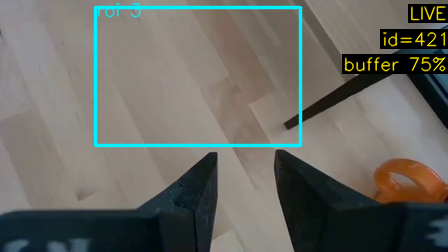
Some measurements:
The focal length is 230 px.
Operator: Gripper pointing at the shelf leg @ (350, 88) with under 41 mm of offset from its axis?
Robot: no
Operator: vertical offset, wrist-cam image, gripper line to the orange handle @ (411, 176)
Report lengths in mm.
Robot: down: 81 mm
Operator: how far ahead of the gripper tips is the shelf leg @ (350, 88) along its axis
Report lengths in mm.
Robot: 76 mm
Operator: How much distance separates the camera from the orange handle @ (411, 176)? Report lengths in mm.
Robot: 244 mm
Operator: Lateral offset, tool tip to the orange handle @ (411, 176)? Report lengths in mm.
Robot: right: 192 mm
